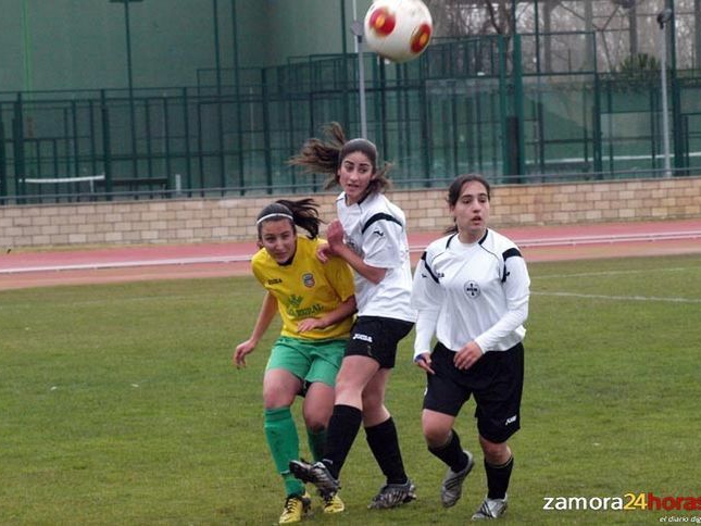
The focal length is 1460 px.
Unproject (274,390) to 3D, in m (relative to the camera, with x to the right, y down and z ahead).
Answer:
(-0.36, 0.61, 6.99)

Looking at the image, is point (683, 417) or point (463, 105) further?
point (463, 105)

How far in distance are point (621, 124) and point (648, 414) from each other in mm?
30566

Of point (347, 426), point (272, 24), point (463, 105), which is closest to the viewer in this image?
point (347, 426)

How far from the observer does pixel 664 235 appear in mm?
29808

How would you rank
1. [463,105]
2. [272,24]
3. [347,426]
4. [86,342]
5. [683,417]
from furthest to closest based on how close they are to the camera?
1. [272,24]
2. [463,105]
3. [86,342]
4. [683,417]
5. [347,426]

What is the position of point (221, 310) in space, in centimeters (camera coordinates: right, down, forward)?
(-155, 57, 1747)

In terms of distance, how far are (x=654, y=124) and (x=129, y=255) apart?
16.0m

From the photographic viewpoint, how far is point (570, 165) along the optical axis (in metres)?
38.3

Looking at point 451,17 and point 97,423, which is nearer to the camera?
point 97,423

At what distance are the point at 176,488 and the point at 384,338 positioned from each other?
1546 millimetres

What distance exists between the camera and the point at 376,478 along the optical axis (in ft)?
25.7

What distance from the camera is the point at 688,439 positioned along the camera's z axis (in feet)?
27.9

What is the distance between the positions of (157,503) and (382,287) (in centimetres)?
160

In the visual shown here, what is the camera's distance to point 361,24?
114 feet

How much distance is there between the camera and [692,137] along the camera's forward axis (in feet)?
128

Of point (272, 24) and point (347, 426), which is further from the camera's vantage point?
point (272, 24)

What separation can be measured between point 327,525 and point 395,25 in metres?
7.98

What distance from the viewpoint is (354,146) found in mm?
7094

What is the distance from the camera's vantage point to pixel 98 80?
43876 mm

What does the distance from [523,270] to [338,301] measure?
108cm

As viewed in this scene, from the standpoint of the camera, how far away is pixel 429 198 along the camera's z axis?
3399 centimetres

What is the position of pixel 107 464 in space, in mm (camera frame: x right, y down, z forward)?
(-1418, 1174, 8496)
